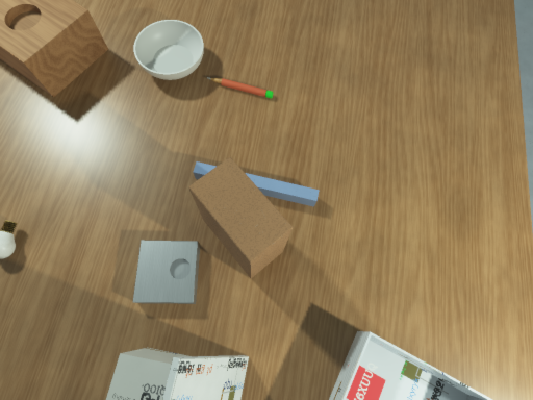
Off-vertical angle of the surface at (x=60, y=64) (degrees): 0
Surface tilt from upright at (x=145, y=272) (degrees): 90
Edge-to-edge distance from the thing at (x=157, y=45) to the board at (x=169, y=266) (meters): 0.20
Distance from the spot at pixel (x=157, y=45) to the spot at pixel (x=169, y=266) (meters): 0.29
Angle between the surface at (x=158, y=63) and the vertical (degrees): 88
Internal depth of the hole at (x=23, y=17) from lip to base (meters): 0.01
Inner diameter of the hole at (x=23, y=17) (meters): 0.04
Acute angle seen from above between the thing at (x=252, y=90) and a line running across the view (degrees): 16
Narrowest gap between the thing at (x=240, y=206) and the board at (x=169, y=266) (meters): 0.02
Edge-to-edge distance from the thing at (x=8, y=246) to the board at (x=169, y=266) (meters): 0.13
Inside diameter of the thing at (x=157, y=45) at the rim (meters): 0.08
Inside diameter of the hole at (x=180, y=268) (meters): 0.02
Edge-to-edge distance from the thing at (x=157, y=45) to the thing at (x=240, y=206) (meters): 0.16
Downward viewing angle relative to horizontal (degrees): 70
